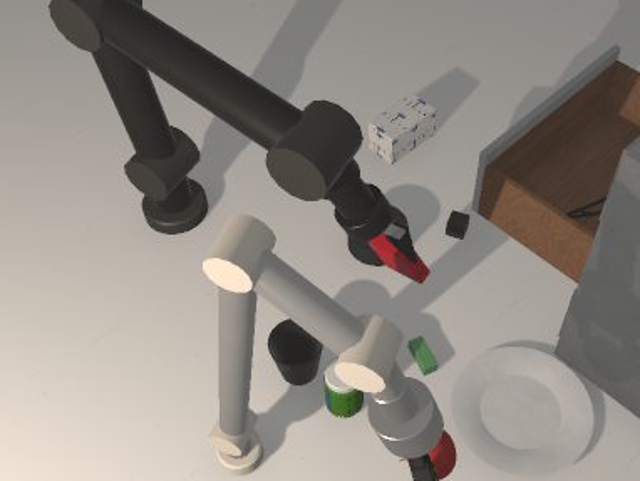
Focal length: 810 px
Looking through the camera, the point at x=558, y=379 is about 133cm away.
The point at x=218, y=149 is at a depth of 170cm.
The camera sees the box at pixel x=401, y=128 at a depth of 161cm.
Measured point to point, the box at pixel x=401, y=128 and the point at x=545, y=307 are 46cm apart.
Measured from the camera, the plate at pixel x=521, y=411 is 130cm away.
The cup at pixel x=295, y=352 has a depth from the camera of 139cm.
